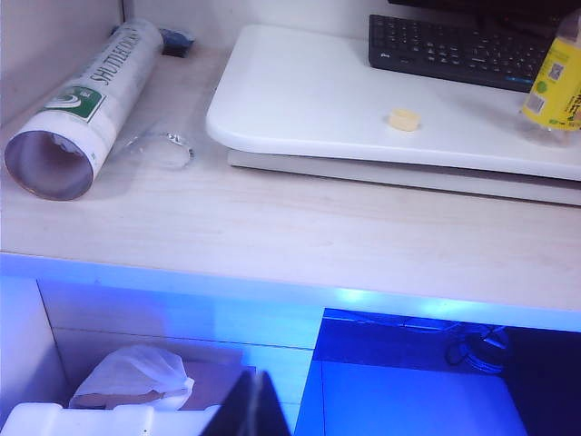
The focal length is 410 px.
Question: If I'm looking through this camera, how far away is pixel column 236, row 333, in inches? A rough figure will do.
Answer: 24

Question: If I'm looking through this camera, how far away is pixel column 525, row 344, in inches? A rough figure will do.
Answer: 45

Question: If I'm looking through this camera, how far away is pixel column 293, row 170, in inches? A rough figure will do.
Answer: 18

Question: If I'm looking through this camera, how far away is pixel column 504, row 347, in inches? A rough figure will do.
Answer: 48

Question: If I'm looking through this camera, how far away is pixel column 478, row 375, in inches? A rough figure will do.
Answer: 47

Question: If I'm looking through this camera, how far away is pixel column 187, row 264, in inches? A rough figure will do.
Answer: 13

